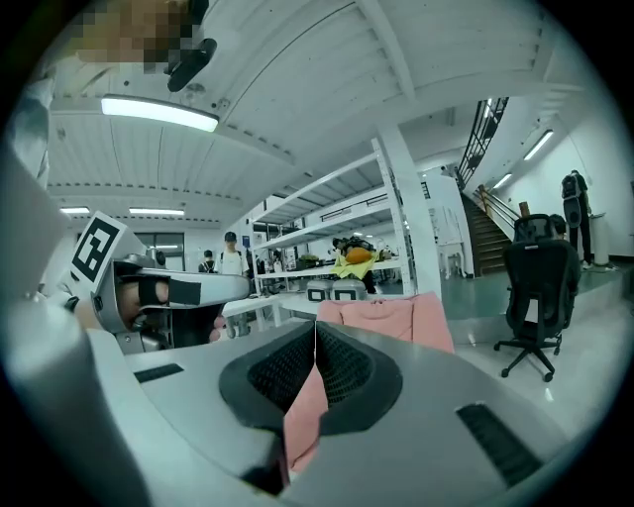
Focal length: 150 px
Measured from the camera, the point at (180,243) is 3.66m away.
Between the point at (379,283) and the point at (292,148), the one lying at greater depth is the point at (379,283).
Taking depth into account, the point at (184,267) and the point at (202,212) are 1.81m apart.
The point at (379,283) lies at a distance from the point at (229,184) of about 4.26m.
